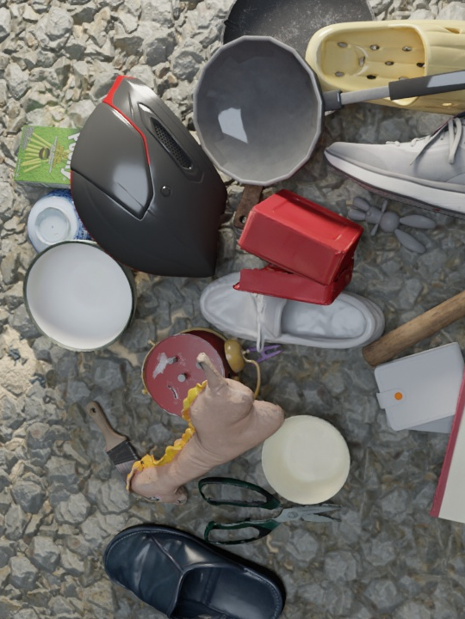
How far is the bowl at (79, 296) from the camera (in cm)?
107.5
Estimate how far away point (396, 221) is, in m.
0.993
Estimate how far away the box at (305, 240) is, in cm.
96.5
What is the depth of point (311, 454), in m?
1.003
